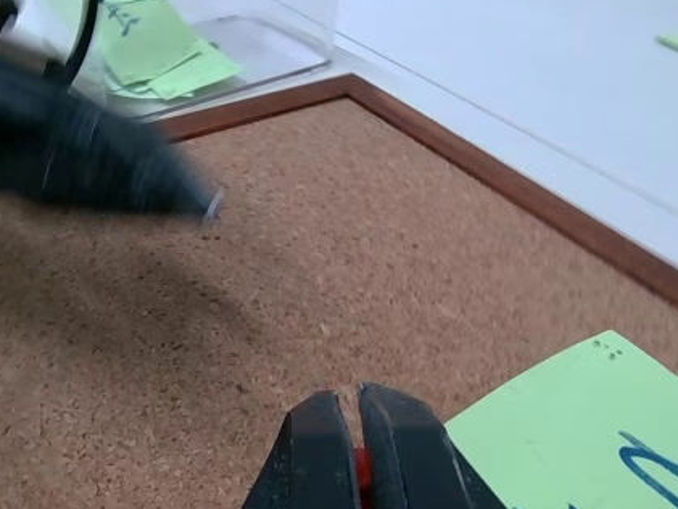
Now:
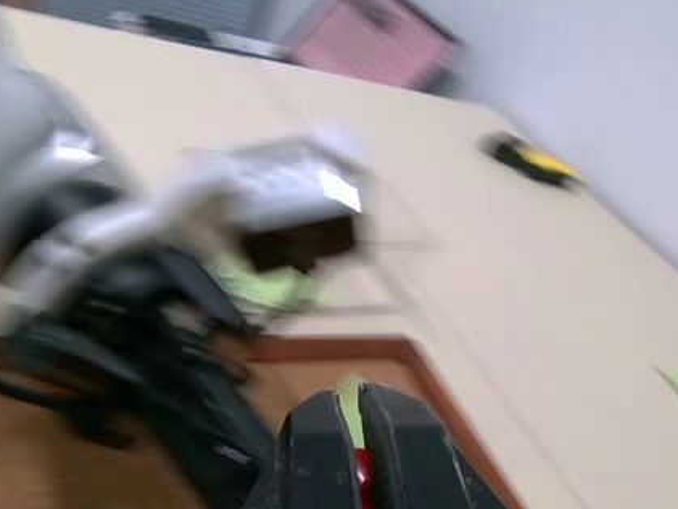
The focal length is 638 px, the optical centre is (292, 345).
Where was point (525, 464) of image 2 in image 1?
[525, 155]
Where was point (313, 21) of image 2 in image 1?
out of view
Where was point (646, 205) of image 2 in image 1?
out of view
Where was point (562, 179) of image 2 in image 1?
out of view
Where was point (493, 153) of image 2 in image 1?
out of view
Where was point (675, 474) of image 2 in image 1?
out of view
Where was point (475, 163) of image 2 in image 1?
out of view
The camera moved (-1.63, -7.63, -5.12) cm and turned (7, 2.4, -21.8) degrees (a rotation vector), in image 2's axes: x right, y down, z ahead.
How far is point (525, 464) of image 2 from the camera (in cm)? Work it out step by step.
In image 1: (525, 155)
Lens distortion: small
With the camera's turn undone = (525, 155) rotated by (-7, -2.4, 21.8) degrees = (529, 328)
Disparity in y = 328 - 464 = -136 px
Pixels from centre = 328 - 345 = -17 px
Depth = (focal length * move down - pixels from centre * move ahead) / disparity = (638 * (-7.63) - (-17) * (-5.12)) / (-136) = (-4867.94 - 87.04) / (-136) = -4954.98 / (-136) = 36.4 cm
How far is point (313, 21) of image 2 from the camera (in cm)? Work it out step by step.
In image 1: out of view, so can't triangulate
Estimated depth ≈ 115.5 cm
